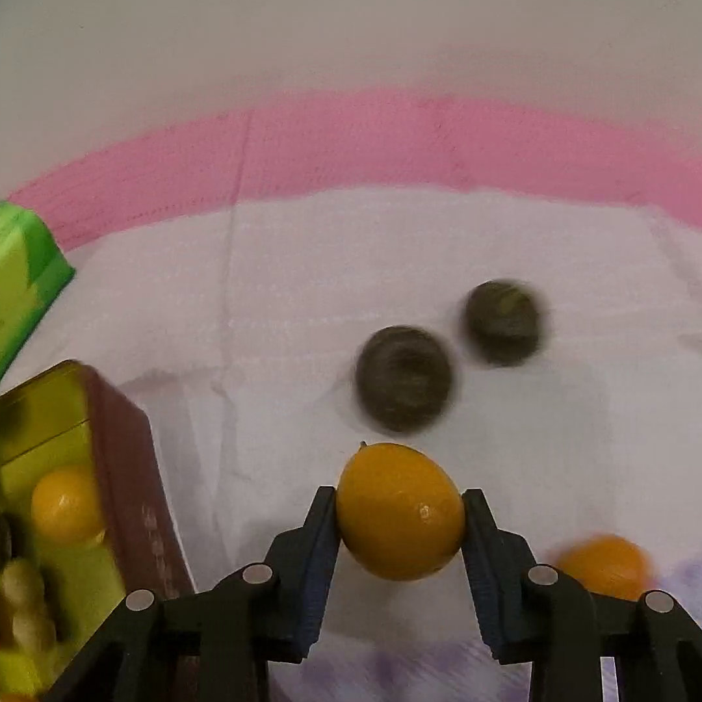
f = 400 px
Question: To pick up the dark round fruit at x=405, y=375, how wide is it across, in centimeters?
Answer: 4.0 cm

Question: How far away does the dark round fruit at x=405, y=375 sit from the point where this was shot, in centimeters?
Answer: 15.1 cm

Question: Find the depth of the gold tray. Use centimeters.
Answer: 14.2 cm

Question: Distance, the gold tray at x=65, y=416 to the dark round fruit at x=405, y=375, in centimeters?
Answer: 16.2 cm

